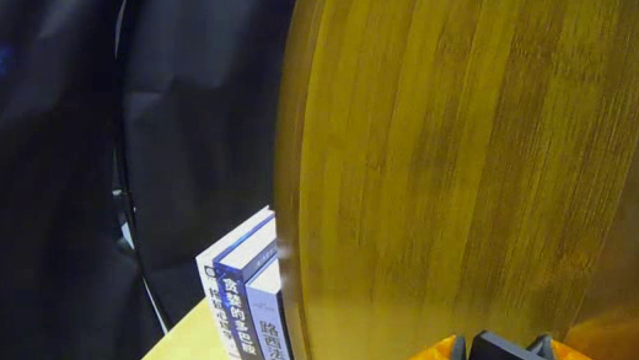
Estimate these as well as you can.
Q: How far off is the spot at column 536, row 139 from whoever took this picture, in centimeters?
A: 11.9 centimeters.
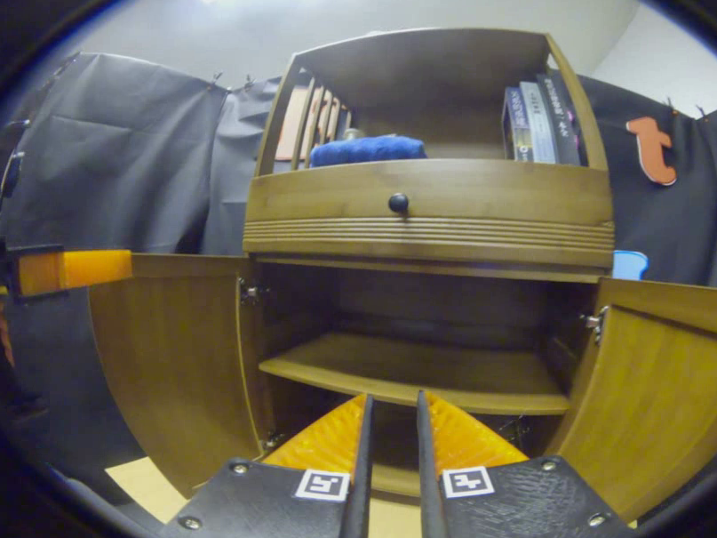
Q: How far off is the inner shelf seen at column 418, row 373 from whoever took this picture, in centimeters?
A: 45.8 centimeters.
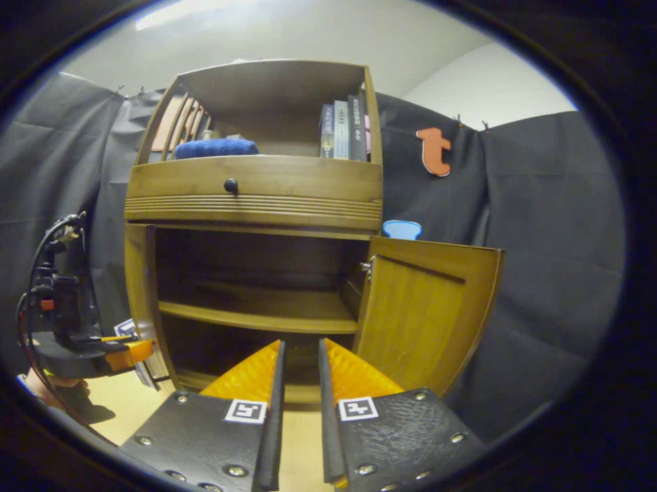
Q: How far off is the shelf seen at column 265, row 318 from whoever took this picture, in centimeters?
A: 43.7 centimeters.
